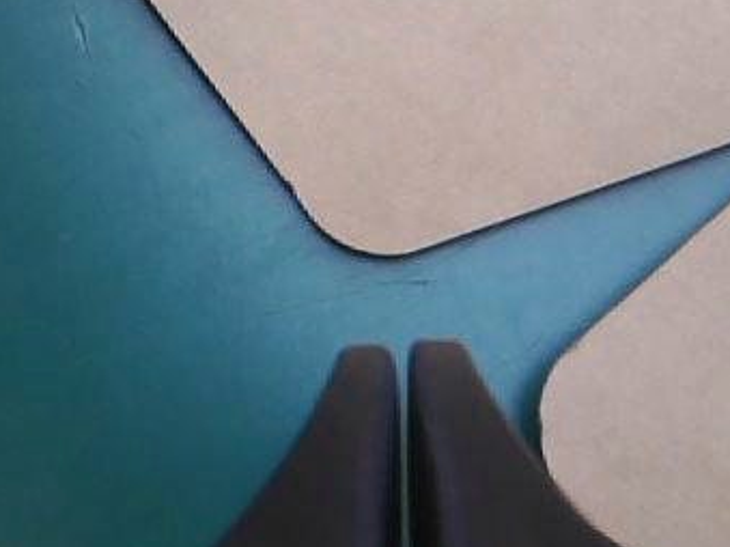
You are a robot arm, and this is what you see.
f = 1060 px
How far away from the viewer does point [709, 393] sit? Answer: 208 millimetres.
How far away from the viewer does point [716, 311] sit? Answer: 211 millimetres.
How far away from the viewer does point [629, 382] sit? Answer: 208 millimetres.
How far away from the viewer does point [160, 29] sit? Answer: 218 millimetres.
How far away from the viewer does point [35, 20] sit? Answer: 217 millimetres.
